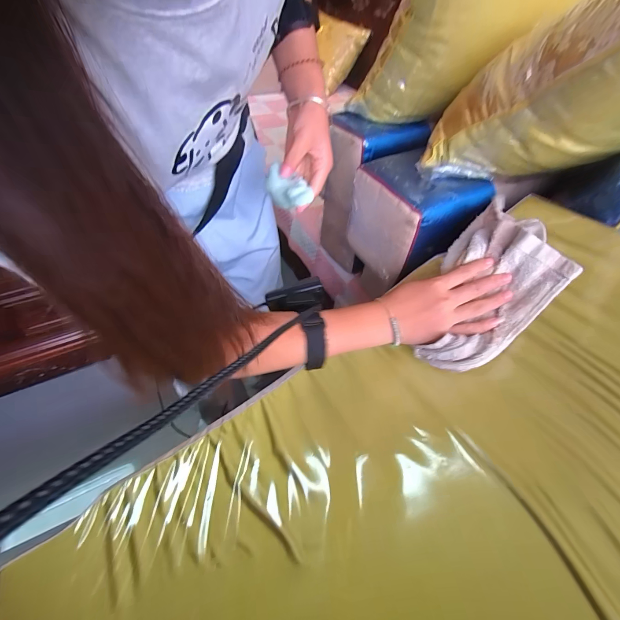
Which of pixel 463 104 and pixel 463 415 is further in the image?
pixel 463 104

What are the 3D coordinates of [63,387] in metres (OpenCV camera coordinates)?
(-0.931, 0.293, 1.173)

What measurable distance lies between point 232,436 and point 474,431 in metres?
0.316

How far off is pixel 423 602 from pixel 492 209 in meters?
0.434

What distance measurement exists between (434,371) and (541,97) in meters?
0.313

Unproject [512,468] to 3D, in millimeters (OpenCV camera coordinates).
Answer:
(188, 148, 289)

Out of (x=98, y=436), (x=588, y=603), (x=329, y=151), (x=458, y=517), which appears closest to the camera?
(x=588, y=603)

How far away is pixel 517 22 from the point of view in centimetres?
40.6

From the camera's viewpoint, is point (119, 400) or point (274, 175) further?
point (119, 400)

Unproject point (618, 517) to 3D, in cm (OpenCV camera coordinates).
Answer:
(24.0, 16.2, 24.2)

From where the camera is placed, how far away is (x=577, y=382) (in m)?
0.297

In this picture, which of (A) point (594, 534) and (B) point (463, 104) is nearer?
(A) point (594, 534)

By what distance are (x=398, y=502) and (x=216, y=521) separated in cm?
22.5

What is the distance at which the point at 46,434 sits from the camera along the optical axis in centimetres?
106.9

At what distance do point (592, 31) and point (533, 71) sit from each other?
5.7 centimetres

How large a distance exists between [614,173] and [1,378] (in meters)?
1.243

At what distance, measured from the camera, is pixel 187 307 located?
0.781 ft

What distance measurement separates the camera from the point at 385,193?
0.456 metres

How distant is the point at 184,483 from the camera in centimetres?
42.8

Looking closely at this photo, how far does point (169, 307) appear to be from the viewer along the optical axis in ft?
0.763

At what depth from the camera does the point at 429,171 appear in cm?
47.8

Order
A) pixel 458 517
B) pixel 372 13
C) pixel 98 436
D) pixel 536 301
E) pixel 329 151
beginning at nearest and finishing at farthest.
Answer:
1. pixel 458 517
2. pixel 536 301
3. pixel 329 151
4. pixel 98 436
5. pixel 372 13

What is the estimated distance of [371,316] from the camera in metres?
0.362
